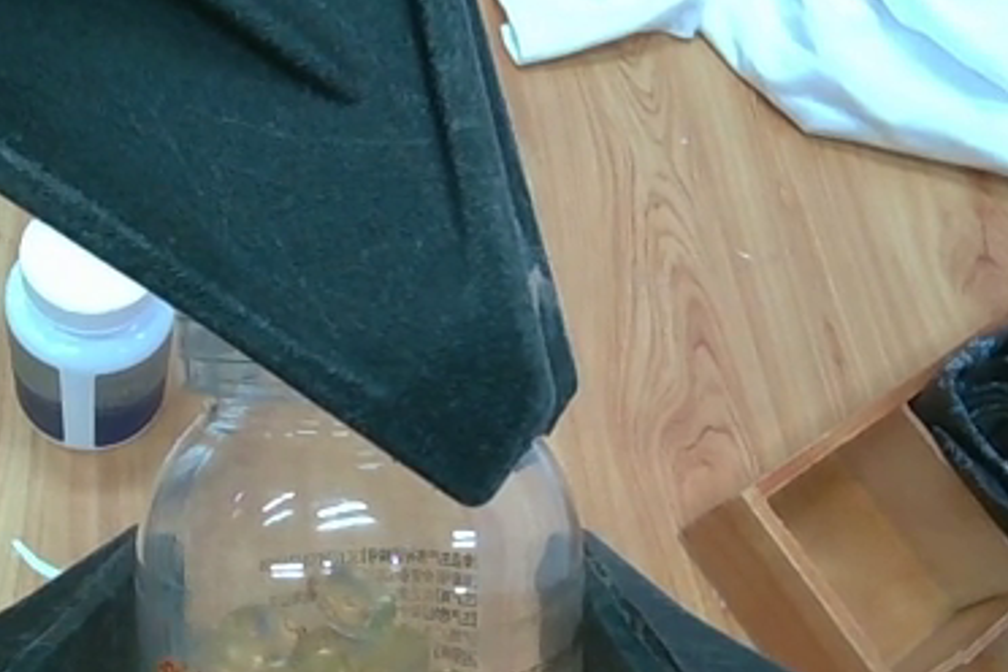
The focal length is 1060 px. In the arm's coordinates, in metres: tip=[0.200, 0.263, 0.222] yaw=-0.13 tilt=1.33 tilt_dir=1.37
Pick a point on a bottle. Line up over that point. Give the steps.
Bottle: at (361, 651)
Where the gripper would land: (358, 554)
Gap right in the image ≈ -0.006 m
Gap up in the image ≈ -0.021 m
Image right, in the arm's axes = (cos(yaw), sin(yaw)) = (cos(-0.13), sin(-0.13)) = (0.992, -0.130)
Image up, in the arm's axes = (-sin(yaw), cos(yaw)) = (0.130, 0.992)
Move = gap right × image right + gap up × image up = -0.006 × (0.992, -0.130) + (-0.021) × (0.130, 0.992) = (-0.009, -0.020) m
Target = tip + move = (0.200, 0.263) + (-0.009, -0.020) = (0.191, 0.243) m
Length of the move = √((-0.009)² + (-0.020)²) = 0.022 m
Already lined up (within 0.02 m)? 0.022 ≥ 0.02, so no
